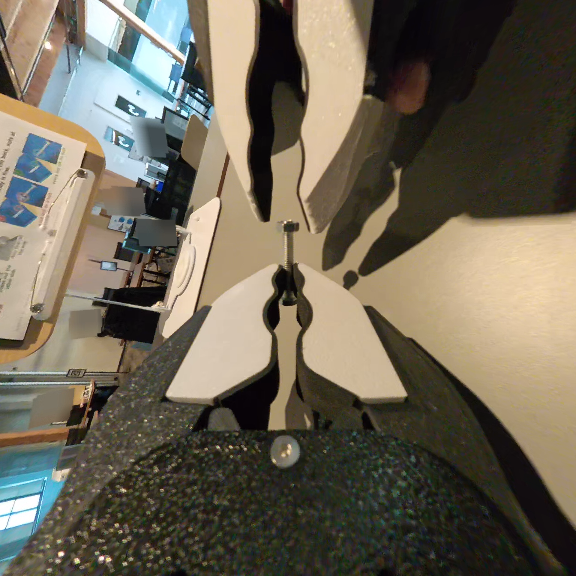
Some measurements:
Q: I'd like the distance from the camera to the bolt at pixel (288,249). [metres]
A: 0.120 m
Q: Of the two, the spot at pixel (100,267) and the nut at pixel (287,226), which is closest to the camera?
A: the nut at pixel (287,226)
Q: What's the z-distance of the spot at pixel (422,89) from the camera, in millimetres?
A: 96 mm
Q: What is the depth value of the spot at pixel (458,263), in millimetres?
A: 105 mm
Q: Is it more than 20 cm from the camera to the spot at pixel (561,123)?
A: no
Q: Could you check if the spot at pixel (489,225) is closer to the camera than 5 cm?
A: no
